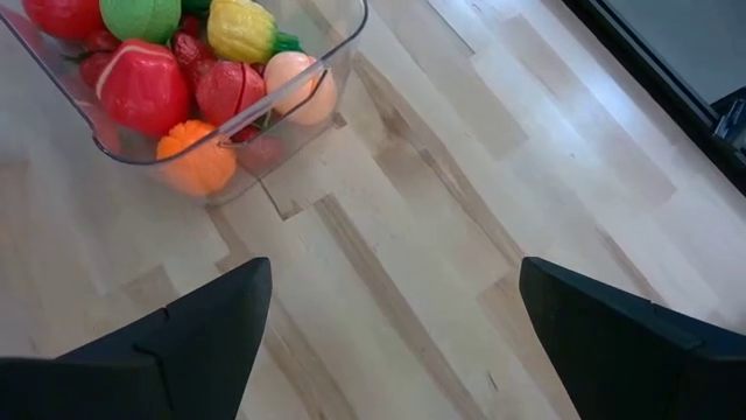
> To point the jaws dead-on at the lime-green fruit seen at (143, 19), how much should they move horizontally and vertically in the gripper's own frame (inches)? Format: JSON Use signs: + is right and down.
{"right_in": -6.7, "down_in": -3.4}
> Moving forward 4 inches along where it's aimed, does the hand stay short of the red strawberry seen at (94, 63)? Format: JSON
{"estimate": true}
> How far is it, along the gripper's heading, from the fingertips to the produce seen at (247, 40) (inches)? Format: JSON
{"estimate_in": 8.5}
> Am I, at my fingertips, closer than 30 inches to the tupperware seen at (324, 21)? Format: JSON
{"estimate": true}
